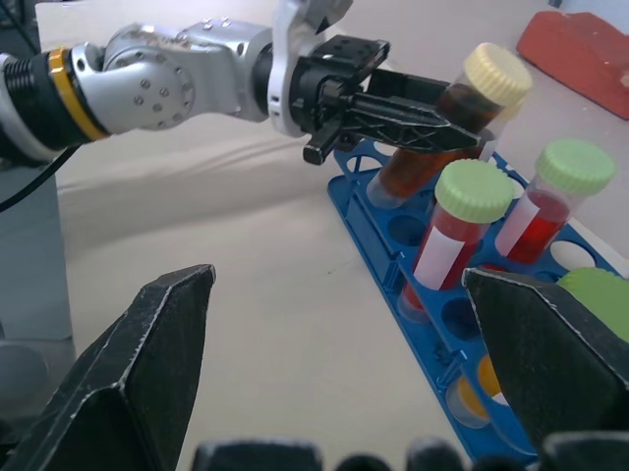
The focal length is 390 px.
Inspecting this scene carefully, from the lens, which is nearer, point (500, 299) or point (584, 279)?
point (500, 299)

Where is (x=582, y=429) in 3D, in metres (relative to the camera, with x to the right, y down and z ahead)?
(0.045, 0.032, 0.063)

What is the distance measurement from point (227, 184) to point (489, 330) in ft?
0.901

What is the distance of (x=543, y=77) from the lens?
506mm

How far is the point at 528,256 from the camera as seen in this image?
0.234 metres

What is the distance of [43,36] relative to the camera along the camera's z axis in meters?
0.485

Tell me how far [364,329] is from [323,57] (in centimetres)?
17.1

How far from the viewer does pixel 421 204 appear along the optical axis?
0.276 m

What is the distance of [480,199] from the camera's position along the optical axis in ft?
0.569

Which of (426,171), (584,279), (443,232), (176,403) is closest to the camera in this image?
(176,403)

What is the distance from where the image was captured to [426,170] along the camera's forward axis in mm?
237

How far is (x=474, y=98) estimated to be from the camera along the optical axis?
0.206 m

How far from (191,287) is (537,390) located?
0.072m

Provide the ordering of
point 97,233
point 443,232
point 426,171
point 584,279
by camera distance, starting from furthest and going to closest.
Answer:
point 97,233 > point 426,171 > point 443,232 > point 584,279

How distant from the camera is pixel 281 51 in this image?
21.6cm

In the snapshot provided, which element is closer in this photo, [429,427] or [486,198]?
[486,198]

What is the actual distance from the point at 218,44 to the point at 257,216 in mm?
129

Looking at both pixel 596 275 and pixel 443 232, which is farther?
pixel 443 232

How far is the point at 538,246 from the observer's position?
228 millimetres

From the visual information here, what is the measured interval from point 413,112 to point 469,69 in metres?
0.037

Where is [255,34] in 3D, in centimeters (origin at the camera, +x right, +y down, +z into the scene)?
(-3.5, -12.1, 23.3)

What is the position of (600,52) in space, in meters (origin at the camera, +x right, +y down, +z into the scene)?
(0.350, -0.222, 0.468)

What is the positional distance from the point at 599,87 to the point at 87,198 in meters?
0.567
